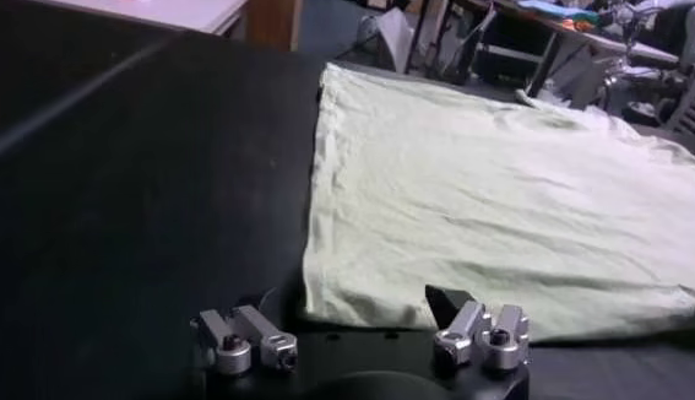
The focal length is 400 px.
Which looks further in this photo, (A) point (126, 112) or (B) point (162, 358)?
(A) point (126, 112)

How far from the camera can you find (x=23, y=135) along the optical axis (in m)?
0.31

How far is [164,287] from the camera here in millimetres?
227

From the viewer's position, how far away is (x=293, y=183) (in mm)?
338

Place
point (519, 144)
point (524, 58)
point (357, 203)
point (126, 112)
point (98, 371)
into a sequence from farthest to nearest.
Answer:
point (524, 58) > point (519, 144) > point (126, 112) > point (357, 203) > point (98, 371)

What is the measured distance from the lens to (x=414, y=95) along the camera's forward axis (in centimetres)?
57.0

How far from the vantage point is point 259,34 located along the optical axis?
3.744ft

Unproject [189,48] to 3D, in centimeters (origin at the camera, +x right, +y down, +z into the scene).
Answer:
(-21.6, -20.6, 54.2)

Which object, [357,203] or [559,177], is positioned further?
[559,177]

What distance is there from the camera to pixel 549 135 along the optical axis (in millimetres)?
550

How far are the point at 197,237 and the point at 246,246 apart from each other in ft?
0.11

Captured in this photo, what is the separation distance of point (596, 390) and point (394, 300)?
0.404 ft

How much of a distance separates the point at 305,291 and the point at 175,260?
3.28 inches

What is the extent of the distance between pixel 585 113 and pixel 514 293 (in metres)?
0.49

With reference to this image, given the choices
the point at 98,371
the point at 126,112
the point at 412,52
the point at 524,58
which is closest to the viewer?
the point at 98,371

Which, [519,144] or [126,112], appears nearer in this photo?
[126,112]

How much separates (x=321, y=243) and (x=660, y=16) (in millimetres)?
2974

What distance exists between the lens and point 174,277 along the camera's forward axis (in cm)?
23.5

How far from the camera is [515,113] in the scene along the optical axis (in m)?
0.58

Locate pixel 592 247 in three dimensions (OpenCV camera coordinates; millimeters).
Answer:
(206, 40, 341)

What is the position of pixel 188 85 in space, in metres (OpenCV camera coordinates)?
(-0.180, -0.129, 0.449)

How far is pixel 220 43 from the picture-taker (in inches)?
22.99

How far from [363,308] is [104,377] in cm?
13.9
